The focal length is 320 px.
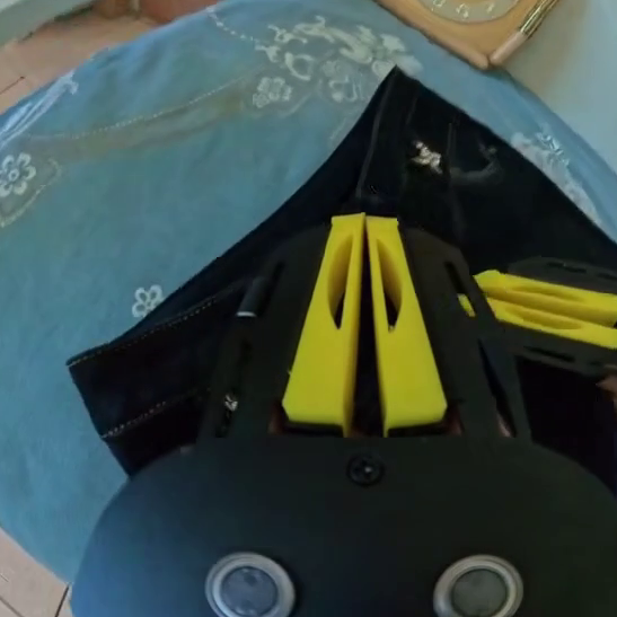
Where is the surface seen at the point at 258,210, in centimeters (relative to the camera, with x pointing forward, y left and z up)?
(21.2, 3.6, 6.6)

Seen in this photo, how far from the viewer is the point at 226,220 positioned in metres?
0.203

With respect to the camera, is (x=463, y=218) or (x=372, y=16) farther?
(x=372, y=16)

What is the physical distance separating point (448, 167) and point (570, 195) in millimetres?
286

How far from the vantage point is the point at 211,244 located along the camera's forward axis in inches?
7.73

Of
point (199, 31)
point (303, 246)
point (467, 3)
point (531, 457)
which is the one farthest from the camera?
point (467, 3)

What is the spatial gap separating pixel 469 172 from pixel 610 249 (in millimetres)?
301

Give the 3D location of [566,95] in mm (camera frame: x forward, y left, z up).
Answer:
(421, -557, 435)

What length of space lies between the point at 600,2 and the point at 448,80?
1.393ft

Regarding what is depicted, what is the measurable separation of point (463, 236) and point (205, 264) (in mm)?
208

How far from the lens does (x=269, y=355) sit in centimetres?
7.9

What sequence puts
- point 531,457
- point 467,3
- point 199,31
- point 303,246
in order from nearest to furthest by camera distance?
point 531,457 < point 303,246 < point 199,31 < point 467,3

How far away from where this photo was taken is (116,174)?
0.612ft

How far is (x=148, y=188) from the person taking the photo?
7.56 inches

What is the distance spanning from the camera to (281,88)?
0.824 feet

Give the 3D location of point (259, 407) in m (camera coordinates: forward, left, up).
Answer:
(0.071, 0.011, -0.022)

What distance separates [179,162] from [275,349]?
18.6 centimetres

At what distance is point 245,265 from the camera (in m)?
0.196

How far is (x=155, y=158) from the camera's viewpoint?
198 mm

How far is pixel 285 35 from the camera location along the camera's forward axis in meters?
0.278

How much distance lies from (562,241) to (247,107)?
0.382 meters

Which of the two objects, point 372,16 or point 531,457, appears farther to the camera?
point 372,16

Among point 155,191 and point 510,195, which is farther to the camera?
point 510,195
